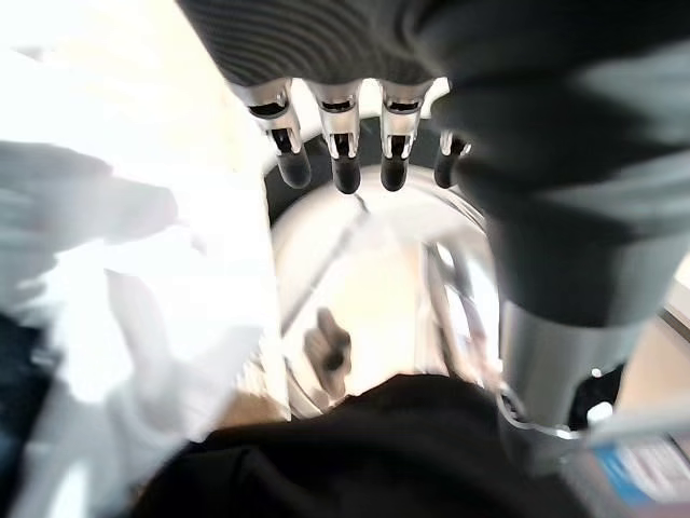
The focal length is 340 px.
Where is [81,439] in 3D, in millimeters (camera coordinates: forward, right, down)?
(162, -130, 78)

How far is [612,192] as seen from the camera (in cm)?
5.1

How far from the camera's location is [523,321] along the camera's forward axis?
7.5 centimetres

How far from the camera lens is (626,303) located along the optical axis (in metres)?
0.062

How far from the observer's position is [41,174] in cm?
18.3

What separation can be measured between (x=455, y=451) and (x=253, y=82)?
0.165m

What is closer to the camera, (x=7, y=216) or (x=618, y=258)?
(x=618, y=258)

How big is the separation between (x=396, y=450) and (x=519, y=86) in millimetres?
154

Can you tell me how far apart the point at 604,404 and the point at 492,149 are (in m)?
0.067

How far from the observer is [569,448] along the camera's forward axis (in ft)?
0.291

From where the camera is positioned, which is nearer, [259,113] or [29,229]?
[259,113]

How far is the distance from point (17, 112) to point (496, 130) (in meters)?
0.248

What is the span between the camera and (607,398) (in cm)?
7.9

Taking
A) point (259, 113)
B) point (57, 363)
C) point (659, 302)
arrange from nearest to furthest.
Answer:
point (659, 302)
point (259, 113)
point (57, 363)

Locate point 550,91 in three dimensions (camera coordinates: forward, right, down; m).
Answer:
(0.048, 0.028, -0.027)

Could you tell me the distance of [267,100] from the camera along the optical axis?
10.1 centimetres

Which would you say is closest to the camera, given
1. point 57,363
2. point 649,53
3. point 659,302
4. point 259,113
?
point 649,53

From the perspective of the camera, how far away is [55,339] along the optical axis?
0.545 ft

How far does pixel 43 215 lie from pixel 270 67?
17.5 centimetres

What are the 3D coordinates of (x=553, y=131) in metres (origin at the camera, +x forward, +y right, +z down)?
(0.051, 0.030, -0.022)

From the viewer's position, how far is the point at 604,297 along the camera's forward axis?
6.2cm

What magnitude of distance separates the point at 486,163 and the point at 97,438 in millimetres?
209

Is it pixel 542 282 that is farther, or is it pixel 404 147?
pixel 404 147
